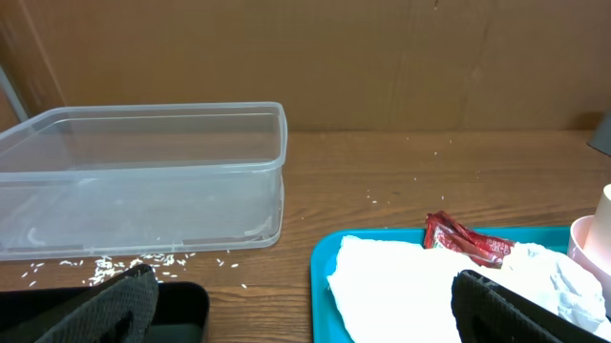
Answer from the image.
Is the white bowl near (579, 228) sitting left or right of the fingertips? Right.
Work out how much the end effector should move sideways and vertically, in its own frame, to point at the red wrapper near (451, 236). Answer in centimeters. To center the red wrapper near (451, 236) on the tool axis, the gripper moves 14.7 centimeters to the right and 12.6 centimeters down.
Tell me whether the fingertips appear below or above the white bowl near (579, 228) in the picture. The fingertips appear below the white bowl near (579, 228) in the picture.
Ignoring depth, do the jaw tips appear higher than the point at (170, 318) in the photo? Yes.
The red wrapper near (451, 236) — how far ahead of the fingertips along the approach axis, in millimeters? About 185 millimeters.
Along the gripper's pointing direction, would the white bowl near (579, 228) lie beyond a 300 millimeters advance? No
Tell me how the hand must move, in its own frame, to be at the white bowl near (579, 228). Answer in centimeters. The fingertips will meet the white bowl near (579, 228) after a gripper-frame move of 25.8 centimeters to the right, 10.3 centimeters down and 16.8 centimeters forward.
